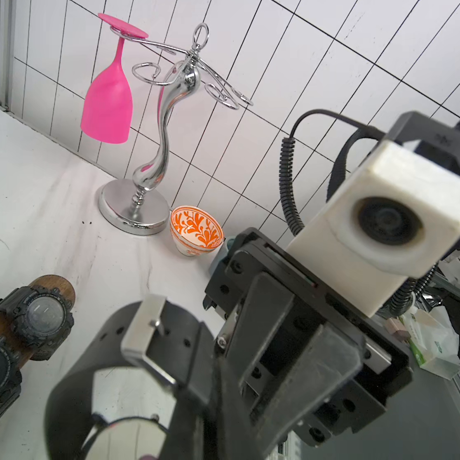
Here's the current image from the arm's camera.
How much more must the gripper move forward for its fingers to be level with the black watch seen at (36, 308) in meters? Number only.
0.155
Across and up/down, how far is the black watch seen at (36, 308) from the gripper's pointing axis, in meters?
0.176 left; 0.125 down
